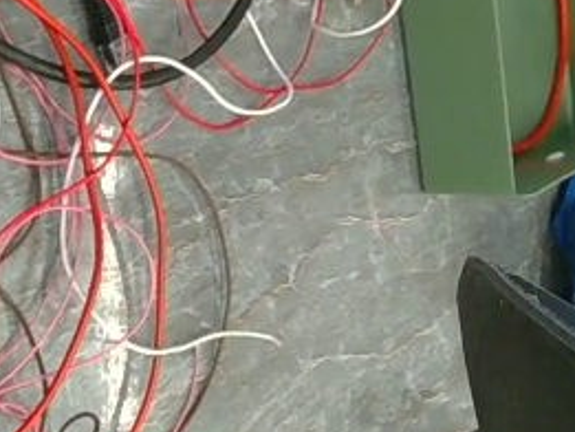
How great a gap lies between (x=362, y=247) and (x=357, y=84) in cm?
8.5

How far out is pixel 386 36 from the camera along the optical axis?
1.538 ft

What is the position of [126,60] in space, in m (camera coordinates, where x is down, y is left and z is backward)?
(-0.062, 0.064, -0.337)

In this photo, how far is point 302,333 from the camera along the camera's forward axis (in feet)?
1.41

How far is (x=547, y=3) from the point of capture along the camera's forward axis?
588mm

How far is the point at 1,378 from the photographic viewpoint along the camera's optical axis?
0.31 m

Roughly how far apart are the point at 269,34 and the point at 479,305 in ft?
0.94

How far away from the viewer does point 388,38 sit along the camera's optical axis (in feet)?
1.54

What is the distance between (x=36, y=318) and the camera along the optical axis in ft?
1.06

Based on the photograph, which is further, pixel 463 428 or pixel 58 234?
pixel 463 428

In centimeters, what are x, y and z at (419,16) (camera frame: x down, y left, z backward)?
(-10.7, -7.0, -46.2)

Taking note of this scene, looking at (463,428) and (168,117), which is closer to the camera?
(168,117)

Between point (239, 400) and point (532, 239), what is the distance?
270 mm

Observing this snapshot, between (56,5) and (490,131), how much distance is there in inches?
9.20

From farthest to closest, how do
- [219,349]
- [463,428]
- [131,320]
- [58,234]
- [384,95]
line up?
[463,428], [384,95], [219,349], [131,320], [58,234]

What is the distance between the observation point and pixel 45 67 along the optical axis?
0.31 metres

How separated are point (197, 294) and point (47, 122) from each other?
0.341 ft

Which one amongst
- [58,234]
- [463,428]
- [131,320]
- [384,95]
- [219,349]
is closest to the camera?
[58,234]

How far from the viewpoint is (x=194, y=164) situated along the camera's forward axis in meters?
0.38

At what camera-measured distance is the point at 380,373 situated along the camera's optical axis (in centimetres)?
47.2

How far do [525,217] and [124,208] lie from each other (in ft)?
1.04

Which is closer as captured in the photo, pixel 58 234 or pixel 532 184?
pixel 58 234

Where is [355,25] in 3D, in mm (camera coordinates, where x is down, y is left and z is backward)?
(-100, -35, -451)
